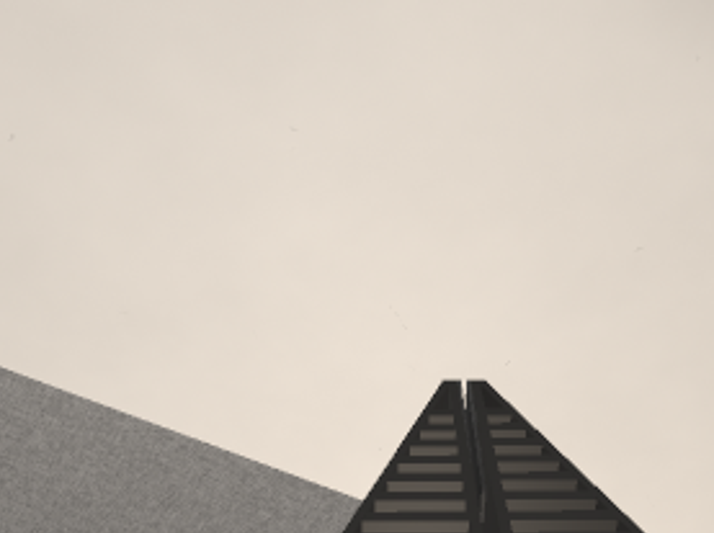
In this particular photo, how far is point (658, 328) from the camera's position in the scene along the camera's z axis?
31.5 cm

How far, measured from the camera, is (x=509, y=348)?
0.322m

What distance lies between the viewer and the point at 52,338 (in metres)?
0.321

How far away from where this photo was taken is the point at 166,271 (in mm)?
301

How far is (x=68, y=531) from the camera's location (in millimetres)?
1709

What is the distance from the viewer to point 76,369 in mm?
330

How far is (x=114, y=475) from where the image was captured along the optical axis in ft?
5.265

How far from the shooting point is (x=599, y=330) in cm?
31.6
